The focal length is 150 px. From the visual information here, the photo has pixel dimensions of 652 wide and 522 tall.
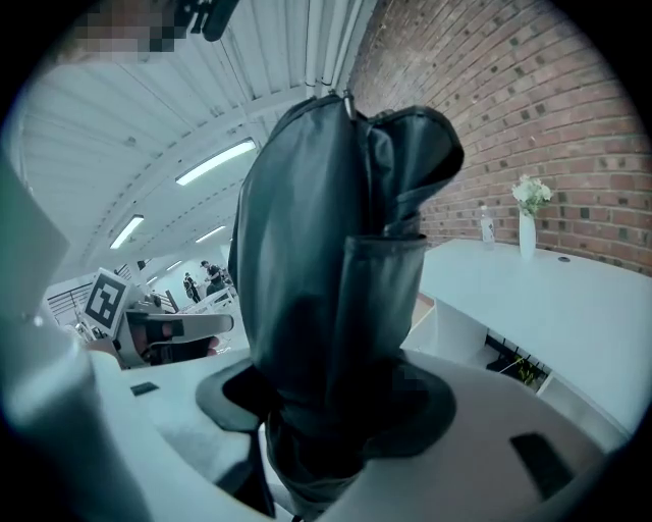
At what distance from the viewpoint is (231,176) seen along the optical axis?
2.62m

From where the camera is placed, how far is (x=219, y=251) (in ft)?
13.60

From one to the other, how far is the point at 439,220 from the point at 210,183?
3.77 metres

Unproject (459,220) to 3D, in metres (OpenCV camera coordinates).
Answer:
(0.880, -0.290, 0.801)

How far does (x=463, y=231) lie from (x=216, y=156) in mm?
2638

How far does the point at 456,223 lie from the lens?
836 mm

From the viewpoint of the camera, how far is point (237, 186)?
3.01 metres

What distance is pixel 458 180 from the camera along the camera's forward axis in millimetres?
686

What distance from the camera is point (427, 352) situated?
645mm

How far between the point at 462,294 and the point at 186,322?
710 mm

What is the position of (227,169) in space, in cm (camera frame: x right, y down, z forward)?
(-187.3, -181.9, 237.0)

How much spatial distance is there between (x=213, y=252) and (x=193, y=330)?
5178 mm

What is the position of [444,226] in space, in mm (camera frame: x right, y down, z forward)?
(876, -281, 952)

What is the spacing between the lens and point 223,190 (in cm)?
289.6

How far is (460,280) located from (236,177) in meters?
3.79

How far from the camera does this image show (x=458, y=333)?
1.733 ft

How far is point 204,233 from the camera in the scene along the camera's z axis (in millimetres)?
3921
